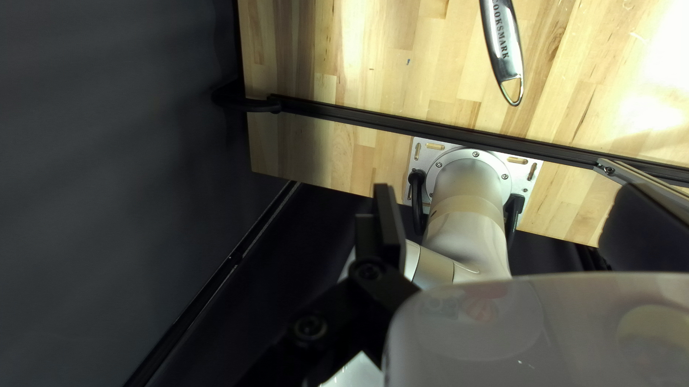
In the depth comparison of the surface at column 43, row 259 and the surface at column 287, row 20, the closer one is the surface at column 43, row 259.
In the depth comparison of the surface at column 100, row 211 and the surface at column 302, row 147, the closer one is the surface at column 100, row 211.
In the depth comparison of the surface at column 280, row 191 and the surface at column 372, row 247, the closer one is the surface at column 372, row 247.
The z-distance from the camera to the surface at column 569, row 123 is 51.0 centimeters.
